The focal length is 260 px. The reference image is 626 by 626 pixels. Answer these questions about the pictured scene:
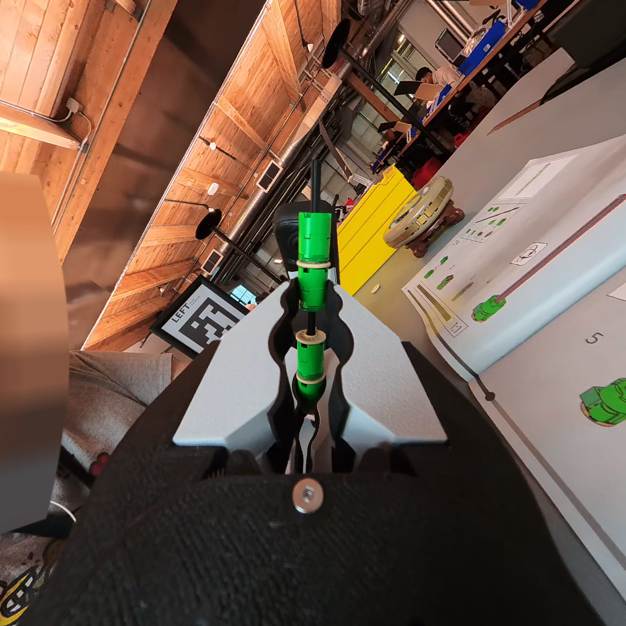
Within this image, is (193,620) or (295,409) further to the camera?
(295,409)

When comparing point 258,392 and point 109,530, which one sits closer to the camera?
point 109,530

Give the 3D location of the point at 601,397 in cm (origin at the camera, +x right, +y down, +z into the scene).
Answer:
(10.5, 3.1, 9.6)

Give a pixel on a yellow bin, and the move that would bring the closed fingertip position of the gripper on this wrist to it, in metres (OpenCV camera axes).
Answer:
[369,230], offset (0.100, -0.131, 0.306)

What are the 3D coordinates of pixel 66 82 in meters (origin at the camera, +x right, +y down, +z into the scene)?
(-2.225, -2.080, 2.369)

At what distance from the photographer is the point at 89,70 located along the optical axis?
2.409 m

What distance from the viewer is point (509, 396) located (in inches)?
4.87

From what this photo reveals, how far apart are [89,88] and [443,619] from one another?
3.858m

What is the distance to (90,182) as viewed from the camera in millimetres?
2738

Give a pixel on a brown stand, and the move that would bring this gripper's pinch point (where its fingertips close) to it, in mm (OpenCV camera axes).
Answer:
[419,247], offset (139, -71, 186)

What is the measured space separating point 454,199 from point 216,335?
0.793 meters

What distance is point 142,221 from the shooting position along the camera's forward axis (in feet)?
9.594

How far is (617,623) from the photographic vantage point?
65mm

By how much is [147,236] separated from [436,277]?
5.411 metres

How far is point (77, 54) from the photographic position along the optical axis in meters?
2.294

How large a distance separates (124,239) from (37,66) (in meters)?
1.457

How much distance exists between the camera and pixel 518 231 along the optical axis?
20.6cm

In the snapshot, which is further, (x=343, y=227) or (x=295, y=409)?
(x=343, y=227)

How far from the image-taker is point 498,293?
15.4 cm
